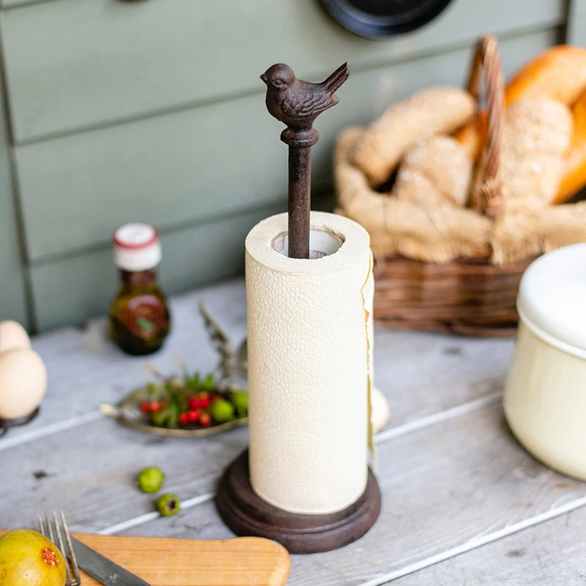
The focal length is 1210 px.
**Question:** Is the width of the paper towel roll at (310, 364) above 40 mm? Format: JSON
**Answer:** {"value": true}

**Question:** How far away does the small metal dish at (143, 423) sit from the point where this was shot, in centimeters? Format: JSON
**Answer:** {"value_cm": 120}

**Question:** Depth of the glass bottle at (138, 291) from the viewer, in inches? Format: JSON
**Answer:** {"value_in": 50}

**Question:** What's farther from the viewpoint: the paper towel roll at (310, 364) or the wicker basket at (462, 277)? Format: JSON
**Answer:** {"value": "wicker basket"}

